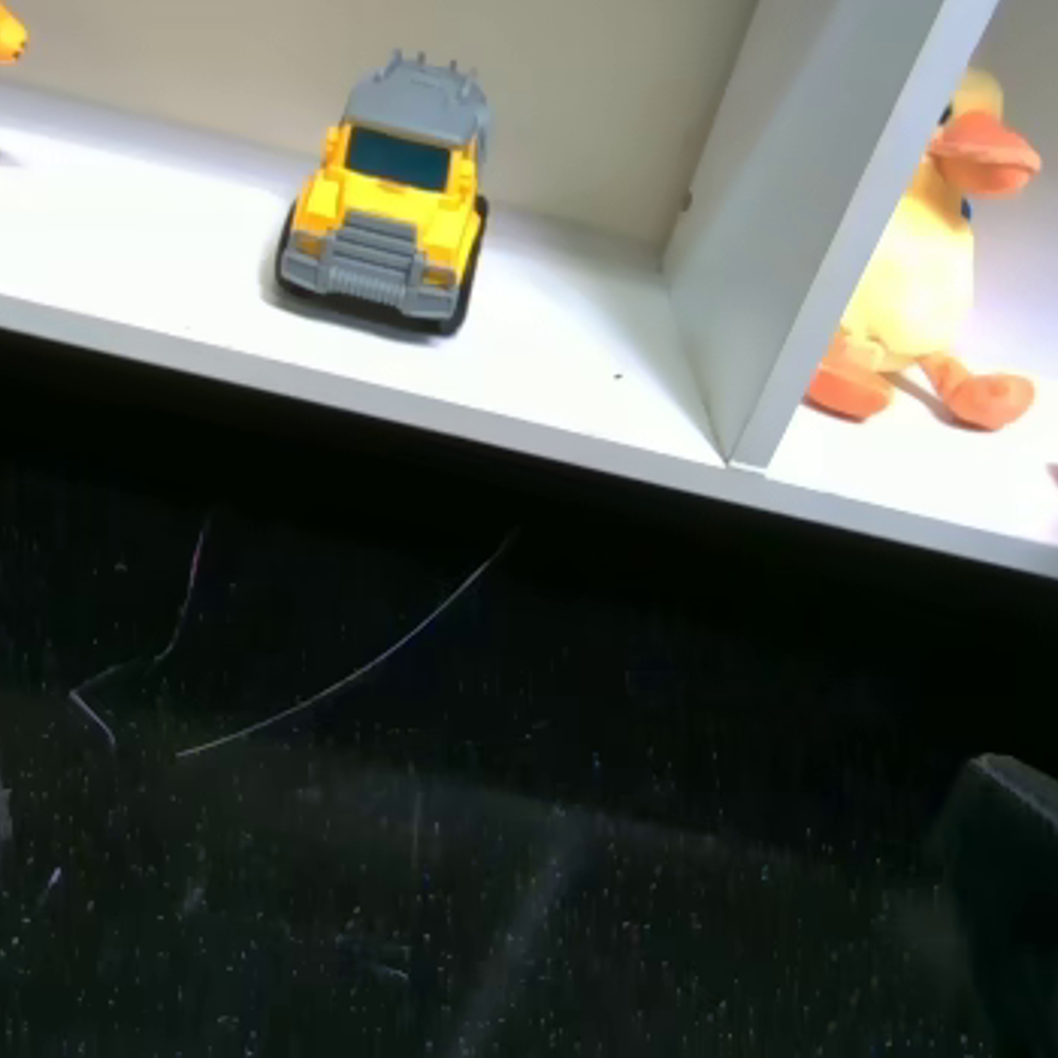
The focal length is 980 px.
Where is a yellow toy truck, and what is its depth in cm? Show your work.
Pixel: (388, 194)
Endpoints: (364, 303), (442, 65)
Size in the image = sqrt((442 - 364)**2 + (303 - 65)**2) = 250 px
Real size ~ 7.8 cm
Distance from the camera = focal length * real size / size in the image = 980 * 7.8 / 250 = 30.6 cm
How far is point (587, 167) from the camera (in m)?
0.450
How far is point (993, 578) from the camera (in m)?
0.333
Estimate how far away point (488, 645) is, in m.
0.352
